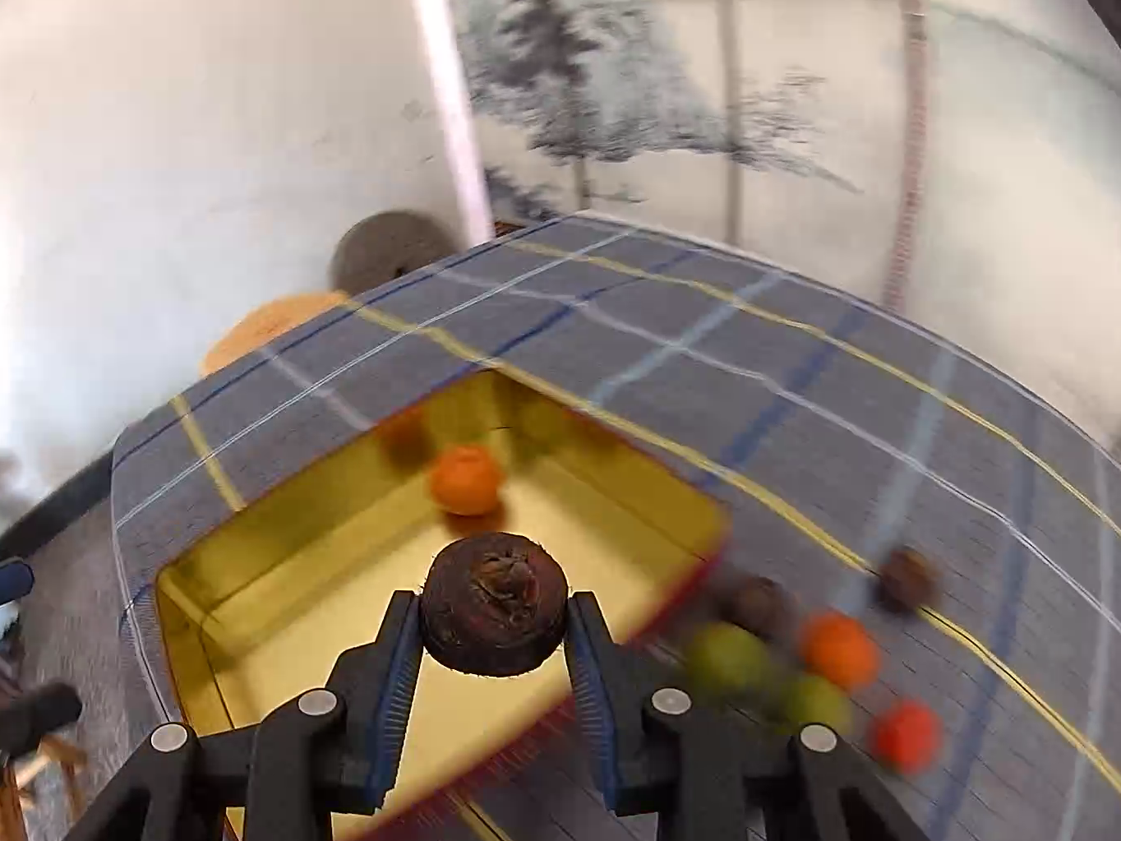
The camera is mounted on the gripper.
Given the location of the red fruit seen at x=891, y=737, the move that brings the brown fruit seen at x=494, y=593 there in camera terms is 0.16 meters to the right, 0.08 meters down and 0.03 meters forward.
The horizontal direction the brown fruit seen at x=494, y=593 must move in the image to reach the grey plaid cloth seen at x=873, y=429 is right.
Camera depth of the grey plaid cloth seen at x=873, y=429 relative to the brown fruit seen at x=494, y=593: farther.
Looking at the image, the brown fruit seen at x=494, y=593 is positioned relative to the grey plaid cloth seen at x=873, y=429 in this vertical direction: down.
